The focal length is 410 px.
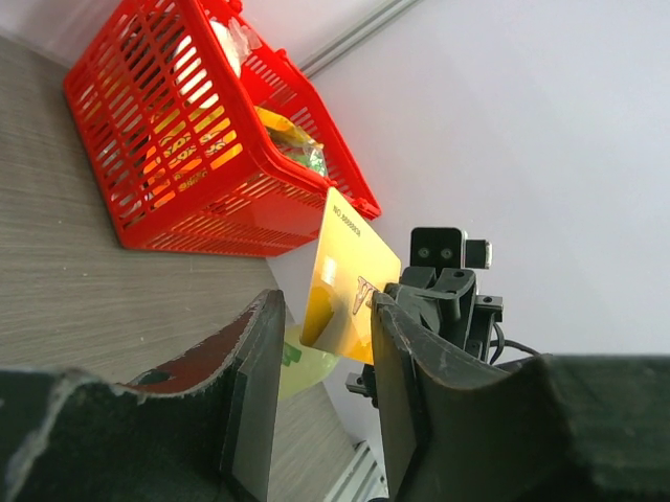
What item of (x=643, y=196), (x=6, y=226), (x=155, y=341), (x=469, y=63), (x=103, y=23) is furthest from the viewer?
(x=469, y=63)

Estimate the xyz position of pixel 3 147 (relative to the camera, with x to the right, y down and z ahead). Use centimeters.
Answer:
(-34.3, -10.9, 41.9)

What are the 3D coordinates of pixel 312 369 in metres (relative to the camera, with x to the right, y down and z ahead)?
(-0.030, 0.150, 0.530)

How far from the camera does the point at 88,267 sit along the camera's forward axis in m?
0.438

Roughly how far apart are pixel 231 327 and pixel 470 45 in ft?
2.650

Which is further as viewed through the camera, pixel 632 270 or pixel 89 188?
pixel 632 270

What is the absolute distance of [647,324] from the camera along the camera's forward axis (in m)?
0.642

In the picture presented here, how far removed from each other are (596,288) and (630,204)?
14.4cm

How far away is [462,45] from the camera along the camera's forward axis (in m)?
0.756

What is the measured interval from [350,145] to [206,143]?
437mm

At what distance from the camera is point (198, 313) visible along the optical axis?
1.832 feet

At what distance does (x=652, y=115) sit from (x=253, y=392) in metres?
0.805

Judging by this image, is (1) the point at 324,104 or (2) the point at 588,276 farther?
(1) the point at 324,104

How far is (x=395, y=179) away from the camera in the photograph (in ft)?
2.588

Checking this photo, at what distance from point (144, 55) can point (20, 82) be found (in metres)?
0.158

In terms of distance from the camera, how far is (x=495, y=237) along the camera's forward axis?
72.2cm

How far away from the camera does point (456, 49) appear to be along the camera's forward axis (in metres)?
0.759

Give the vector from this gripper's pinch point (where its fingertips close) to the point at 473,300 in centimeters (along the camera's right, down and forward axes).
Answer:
(9.4, 1.3, 12.1)

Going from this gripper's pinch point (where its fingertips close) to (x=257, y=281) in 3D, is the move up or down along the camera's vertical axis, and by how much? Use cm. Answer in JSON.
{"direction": "down", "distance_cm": 3.3}

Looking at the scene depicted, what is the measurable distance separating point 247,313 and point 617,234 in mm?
723

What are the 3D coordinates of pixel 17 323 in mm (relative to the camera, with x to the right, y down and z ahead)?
(-270, 60, 344)

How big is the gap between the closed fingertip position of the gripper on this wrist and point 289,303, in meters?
0.700

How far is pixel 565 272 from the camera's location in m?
0.683

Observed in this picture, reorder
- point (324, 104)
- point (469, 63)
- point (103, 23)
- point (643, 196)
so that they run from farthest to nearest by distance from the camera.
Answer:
point (324, 104) > point (469, 63) > point (643, 196) > point (103, 23)

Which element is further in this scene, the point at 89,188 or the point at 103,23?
the point at 103,23

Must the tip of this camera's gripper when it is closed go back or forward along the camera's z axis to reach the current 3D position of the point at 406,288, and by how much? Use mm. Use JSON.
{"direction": "forward", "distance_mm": 46}

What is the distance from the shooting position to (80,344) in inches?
15.12
